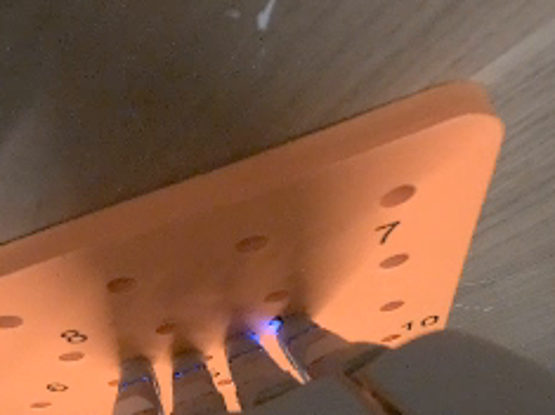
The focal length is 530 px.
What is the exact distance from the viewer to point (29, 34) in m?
0.074

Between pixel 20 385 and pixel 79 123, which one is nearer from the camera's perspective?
pixel 79 123

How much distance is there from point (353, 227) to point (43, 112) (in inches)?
2.54

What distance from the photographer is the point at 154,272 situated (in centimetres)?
11.0

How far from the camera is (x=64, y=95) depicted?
83 millimetres

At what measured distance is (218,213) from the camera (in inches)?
3.97

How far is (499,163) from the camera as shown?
12.6cm

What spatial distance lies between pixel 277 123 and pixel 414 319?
3.31 inches

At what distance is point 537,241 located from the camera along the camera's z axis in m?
0.156

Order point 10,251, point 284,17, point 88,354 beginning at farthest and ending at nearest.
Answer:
point 88,354 → point 10,251 → point 284,17

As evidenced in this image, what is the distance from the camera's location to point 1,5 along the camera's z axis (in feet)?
0.230

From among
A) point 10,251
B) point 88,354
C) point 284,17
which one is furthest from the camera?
point 88,354

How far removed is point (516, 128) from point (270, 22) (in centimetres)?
5.9

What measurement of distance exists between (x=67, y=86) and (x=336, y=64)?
1.72 inches

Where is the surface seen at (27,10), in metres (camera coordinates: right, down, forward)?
(-0.035, -0.025, 0.072)

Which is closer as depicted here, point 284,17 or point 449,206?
point 284,17

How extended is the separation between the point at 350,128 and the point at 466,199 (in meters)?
0.032

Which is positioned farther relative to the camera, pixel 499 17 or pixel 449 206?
pixel 449 206

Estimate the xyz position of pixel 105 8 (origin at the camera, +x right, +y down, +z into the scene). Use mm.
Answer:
(-25, -25, 75)

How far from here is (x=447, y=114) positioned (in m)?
0.101

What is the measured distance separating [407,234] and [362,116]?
32 mm

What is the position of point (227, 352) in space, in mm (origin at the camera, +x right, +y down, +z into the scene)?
(-14, 36, 138)

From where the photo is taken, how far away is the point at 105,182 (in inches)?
3.93
